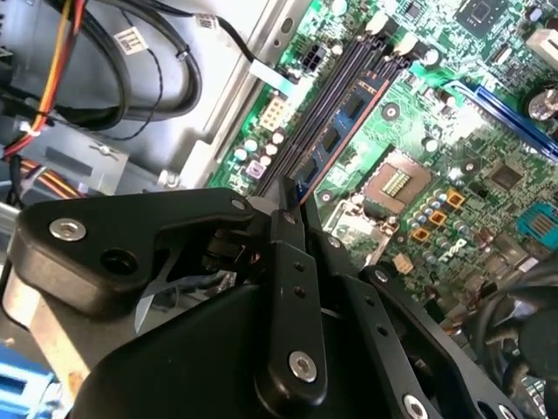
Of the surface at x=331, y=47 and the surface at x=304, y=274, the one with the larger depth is the surface at x=331, y=47.
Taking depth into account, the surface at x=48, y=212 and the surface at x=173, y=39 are 16.9 centimeters apart.
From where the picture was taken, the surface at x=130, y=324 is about 7.0 centimeters away.
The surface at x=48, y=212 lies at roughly 7.0 centimeters from the camera.
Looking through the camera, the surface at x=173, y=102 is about 23.9 centimeters away.
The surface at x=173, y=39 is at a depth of 20.4 centimeters.
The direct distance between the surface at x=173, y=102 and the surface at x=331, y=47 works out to 11.3 centimeters.
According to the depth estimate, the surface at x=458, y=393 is 8.0 centimeters from the camera.
